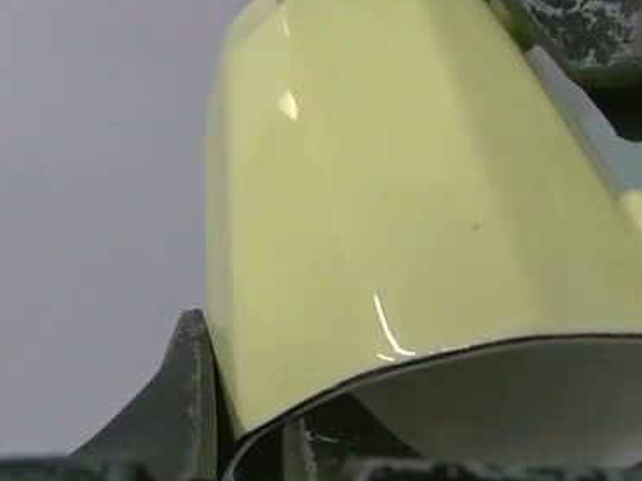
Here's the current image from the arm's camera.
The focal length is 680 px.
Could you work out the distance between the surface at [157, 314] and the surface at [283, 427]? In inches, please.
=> 17.6 inches
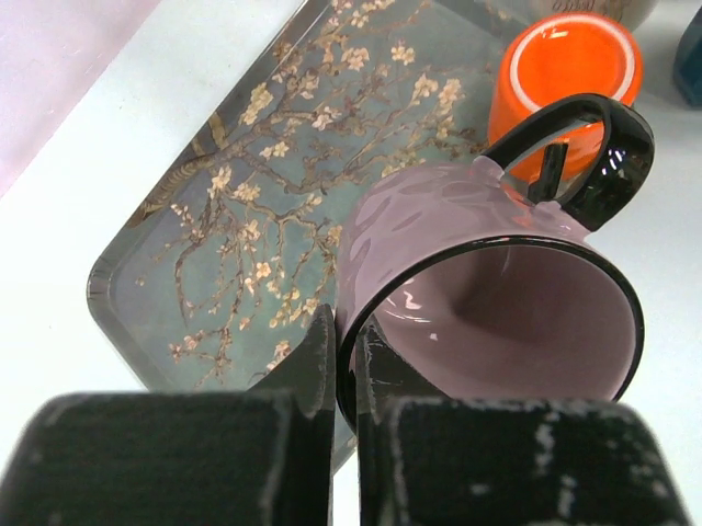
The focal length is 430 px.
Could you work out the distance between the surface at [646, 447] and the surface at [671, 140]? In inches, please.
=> 14.7 inches
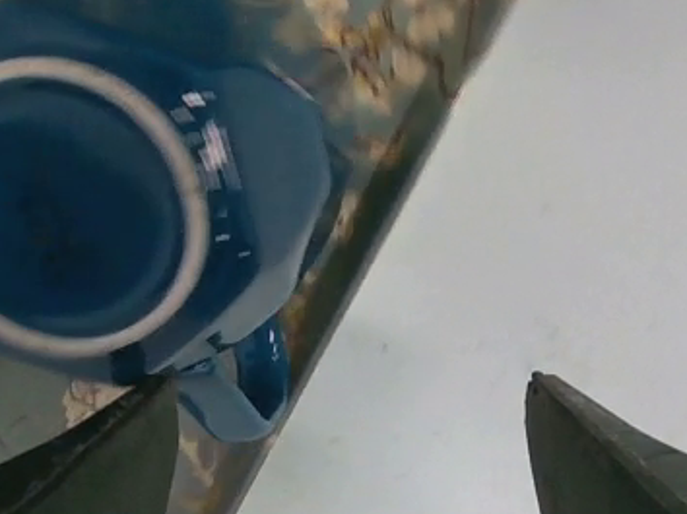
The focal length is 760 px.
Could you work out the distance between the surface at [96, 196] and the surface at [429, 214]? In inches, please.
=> 4.9 inches
